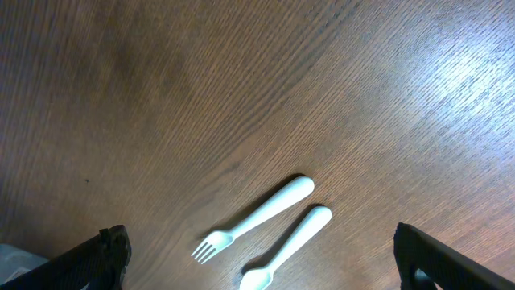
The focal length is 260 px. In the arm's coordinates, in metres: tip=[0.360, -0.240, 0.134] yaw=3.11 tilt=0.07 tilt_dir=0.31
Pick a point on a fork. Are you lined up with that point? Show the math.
Fork: pixel (298, 189)
Where the gripper would land: (266, 112)
Gap right in the image: about 0.032 m
Gap up in the image: about -0.073 m
Image right, in the arm's axes = (cos(yaw), sin(yaw)) = (cos(3.11), sin(3.11)) = (-1.000, 0.032)
Image up, in the arm's axes = (-sin(yaw), cos(yaw)) = (-0.032, -1.000)
Move = gap right * image right + gap up * image up = 0.032 * (-1.000, 0.032) + (-0.073) * (-0.032, -1.000) = (-0.030, 0.074) m
Goal = tip + move = (0.360, -0.240) + (-0.030, 0.074) = (0.330, -0.166) m
Length of the move = sqrt((-0.030)^2 + 0.074^2) = 0.080 m
Lined up (within 0.02 m)? 0.080 >= 0.02, so no
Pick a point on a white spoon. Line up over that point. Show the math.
White spoon: pixel (261, 278)
Where the gripper would land: (266, 112)
Gap right in the image: about 0.000 m
Gap up in the image: about -0.204 m
Image right, in the arm's axes = (cos(yaw), sin(yaw)) = (cos(3.11), sin(3.11)) = (-1.000, 0.032)
Image up, in the arm's axes = (-sin(yaw), cos(yaw)) = (-0.032, -1.000)
Move = gap right * image right + gap up * image up = 0.000 * (-1.000, 0.032) + (-0.204) * (-0.032, -1.000) = (0.007, 0.204) m
Goal = tip + move = (0.360, -0.240) + (0.007, 0.204) = (0.367, -0.036) m
Length of the move = sqrt(0.007^2 + 0.204^2) = 0.204 m
Lined up to begin with (within 0.02 m)? 0.204 >= 0.02, so no
